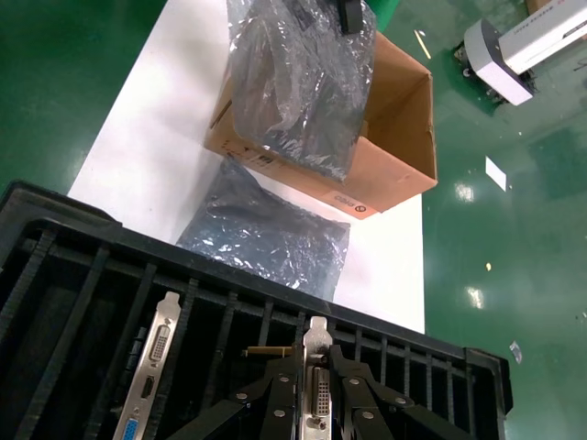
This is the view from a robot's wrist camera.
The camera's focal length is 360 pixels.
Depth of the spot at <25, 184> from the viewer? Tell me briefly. The spot at <25, 184> appears at a camera distance of 25.3 centimetres.
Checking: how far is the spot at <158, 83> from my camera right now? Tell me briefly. Along the camera's viewing axis, the spot at <158, 83> is 52.0 centimetres out.
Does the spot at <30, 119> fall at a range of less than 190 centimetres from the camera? yes
